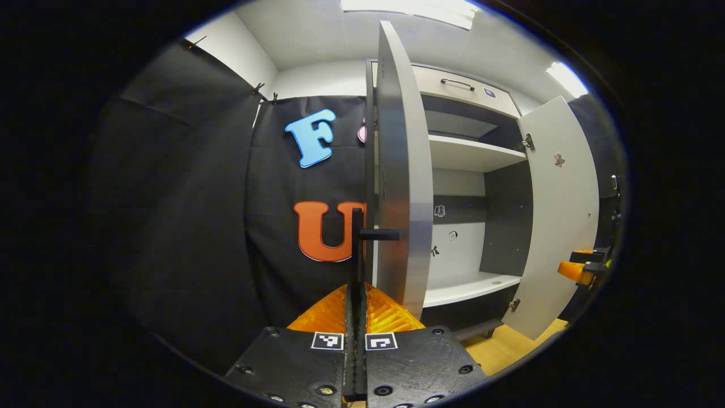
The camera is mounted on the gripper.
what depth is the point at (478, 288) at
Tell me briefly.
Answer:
I'd estimate 36.9 cm.
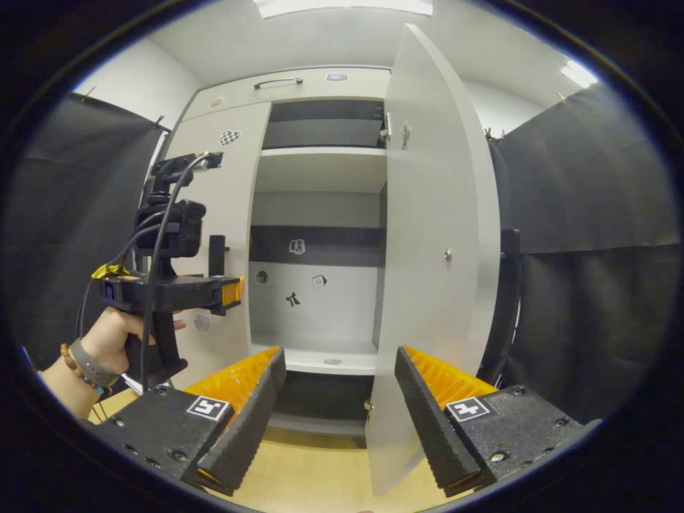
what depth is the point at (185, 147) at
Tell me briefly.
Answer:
I'd estimate 36.9 cm.
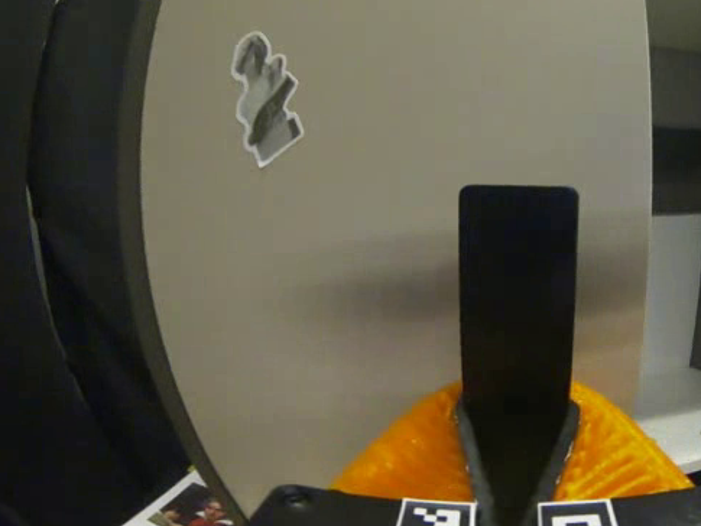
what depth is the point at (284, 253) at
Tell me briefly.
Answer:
I'd estimate 21.4 cm.
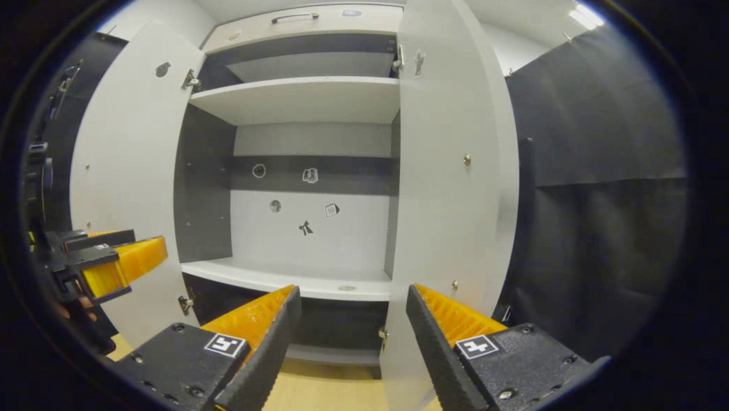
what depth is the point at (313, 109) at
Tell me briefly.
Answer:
I'd estimate 49.3 cm.
